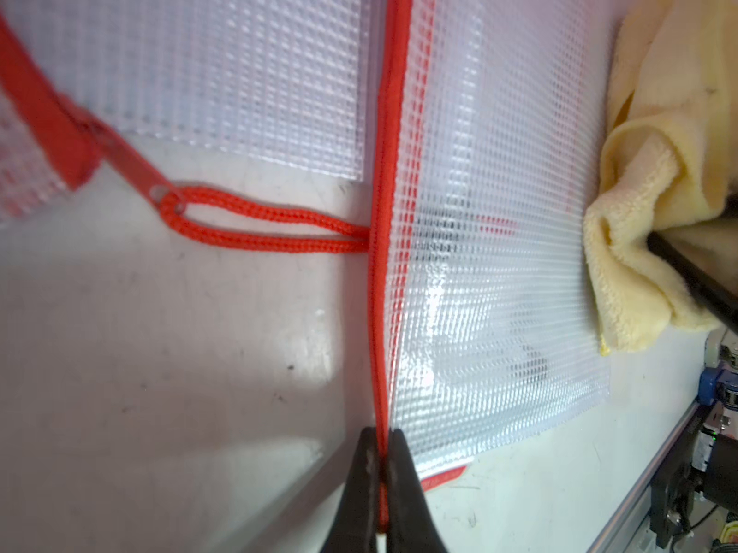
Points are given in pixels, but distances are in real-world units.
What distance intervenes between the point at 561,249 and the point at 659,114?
6.4 cm

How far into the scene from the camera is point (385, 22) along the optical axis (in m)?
0.079

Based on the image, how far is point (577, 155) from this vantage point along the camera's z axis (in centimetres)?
14.1

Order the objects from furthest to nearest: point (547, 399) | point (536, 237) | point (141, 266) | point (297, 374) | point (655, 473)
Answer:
1. point (655, 473)
2. point (547, 399)
3. point (536, 237)
4. point (297, 374)
5. point (141, 266)

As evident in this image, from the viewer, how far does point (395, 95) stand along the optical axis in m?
0.081

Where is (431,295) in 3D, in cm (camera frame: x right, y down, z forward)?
(2.1, 0.6, 10.2)

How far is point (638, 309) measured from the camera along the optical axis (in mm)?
146

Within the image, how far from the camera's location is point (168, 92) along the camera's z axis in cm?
6.0

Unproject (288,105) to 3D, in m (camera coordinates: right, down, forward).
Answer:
(-0.018, -0.037, 0.071)

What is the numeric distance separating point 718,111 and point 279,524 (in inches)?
8.33

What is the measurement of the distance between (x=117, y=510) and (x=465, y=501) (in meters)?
0.119

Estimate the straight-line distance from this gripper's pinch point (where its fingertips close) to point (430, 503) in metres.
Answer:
0.044

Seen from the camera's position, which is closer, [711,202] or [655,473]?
[711,202]

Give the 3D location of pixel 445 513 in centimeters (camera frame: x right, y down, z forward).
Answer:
(3.0, 8.8, 12.3)

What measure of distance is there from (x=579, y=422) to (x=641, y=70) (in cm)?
17.3

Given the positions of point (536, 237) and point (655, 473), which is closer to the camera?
point (536, 237)

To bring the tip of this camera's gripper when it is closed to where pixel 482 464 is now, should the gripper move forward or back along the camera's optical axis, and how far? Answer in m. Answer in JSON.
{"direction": "forward", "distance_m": 0.036}

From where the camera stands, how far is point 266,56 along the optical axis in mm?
67

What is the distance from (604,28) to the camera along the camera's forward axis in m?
0.142

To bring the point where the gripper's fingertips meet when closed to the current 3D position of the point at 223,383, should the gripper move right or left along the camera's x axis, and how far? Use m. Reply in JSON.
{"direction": "left", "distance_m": 0.037}

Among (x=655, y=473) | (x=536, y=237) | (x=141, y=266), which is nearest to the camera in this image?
(x=141, y=266)

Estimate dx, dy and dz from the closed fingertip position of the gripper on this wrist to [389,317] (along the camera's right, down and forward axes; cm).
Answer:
(0.4, -3.7, 0.0)

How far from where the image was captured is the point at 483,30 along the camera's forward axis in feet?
0.308

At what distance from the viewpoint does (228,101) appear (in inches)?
2.55

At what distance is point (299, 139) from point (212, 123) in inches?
0.72

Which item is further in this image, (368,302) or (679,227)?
(679,227)

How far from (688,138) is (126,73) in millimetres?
184
